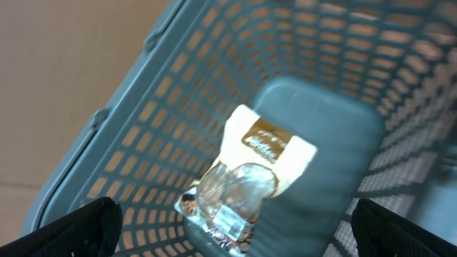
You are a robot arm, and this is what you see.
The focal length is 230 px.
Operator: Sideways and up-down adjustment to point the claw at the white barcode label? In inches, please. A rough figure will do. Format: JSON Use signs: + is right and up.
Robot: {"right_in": 0, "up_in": -9}
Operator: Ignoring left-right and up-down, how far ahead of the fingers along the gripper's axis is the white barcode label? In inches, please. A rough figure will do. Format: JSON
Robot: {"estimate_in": 8}
